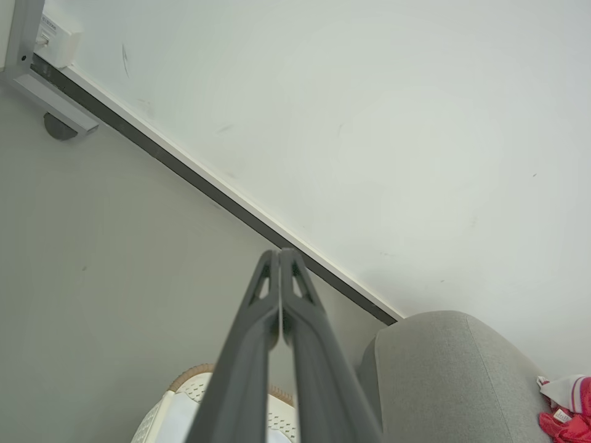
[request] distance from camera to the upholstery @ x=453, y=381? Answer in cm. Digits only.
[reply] 55.7
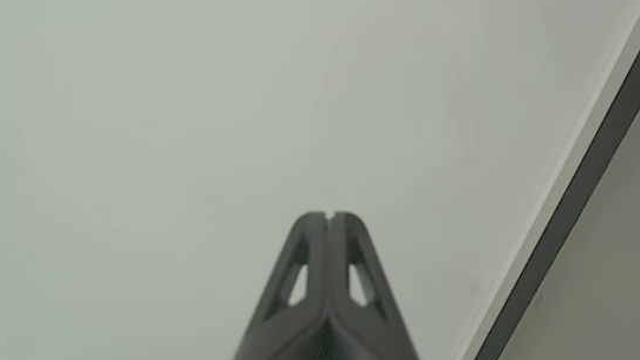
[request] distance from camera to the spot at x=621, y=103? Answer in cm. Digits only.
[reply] 73.2
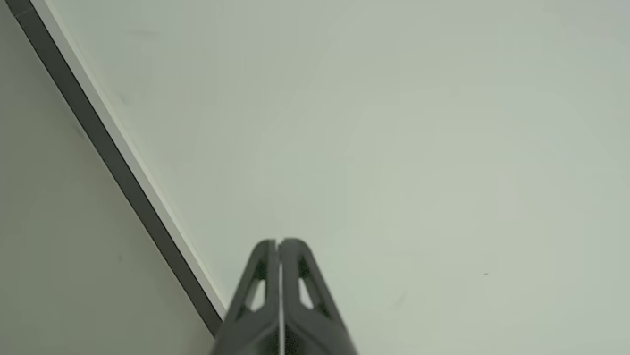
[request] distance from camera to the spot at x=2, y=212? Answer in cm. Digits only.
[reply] 54.2
